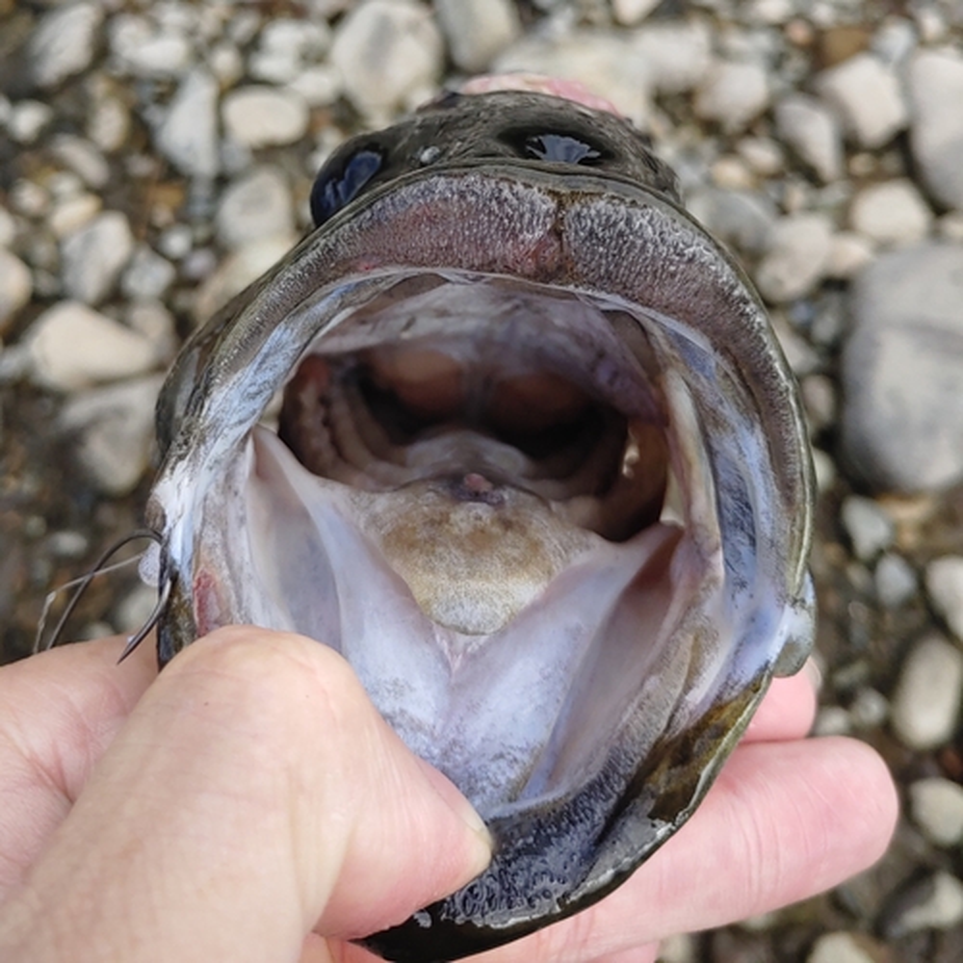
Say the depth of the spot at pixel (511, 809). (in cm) Its depth is about 29 cm.
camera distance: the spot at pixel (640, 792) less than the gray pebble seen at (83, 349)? yes
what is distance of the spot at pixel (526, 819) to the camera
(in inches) Roughly 11 in from the viewpoint.
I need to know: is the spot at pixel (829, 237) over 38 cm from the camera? yes
